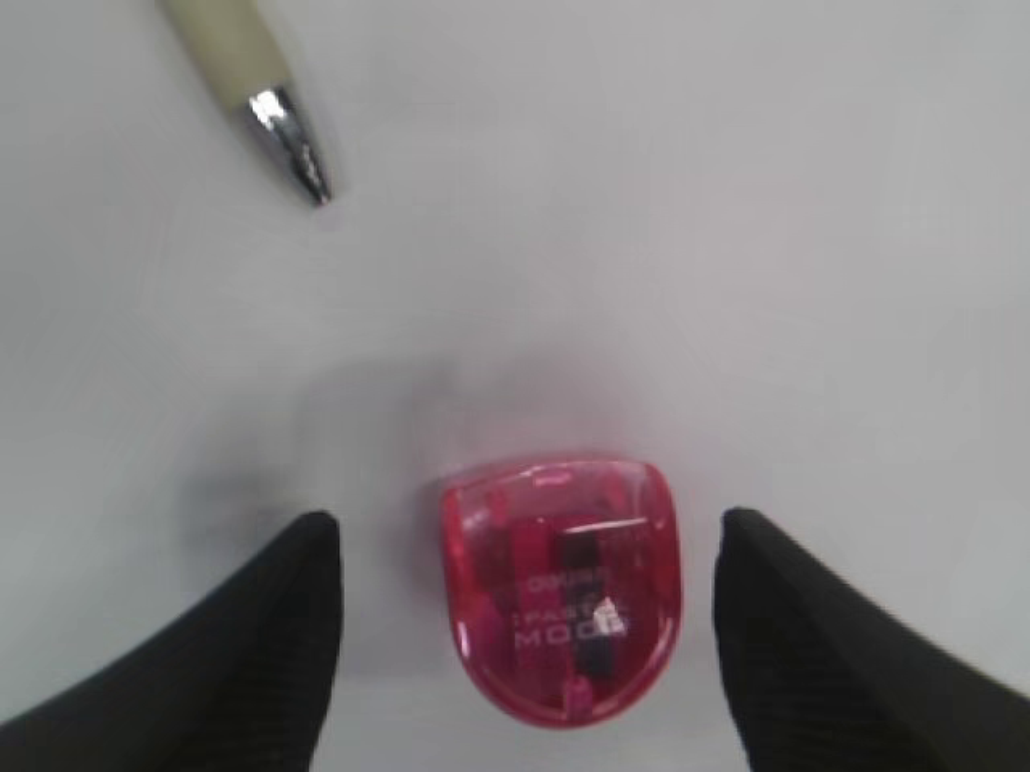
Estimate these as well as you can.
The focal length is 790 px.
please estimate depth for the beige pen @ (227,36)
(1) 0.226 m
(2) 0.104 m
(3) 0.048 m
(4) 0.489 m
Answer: 2
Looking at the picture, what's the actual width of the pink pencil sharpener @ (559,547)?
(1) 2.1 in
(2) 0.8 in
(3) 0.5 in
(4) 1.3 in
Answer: 4
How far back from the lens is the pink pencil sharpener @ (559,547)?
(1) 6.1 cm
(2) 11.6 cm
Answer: 2
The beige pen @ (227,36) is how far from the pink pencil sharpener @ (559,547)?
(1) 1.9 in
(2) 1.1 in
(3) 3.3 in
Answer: 3
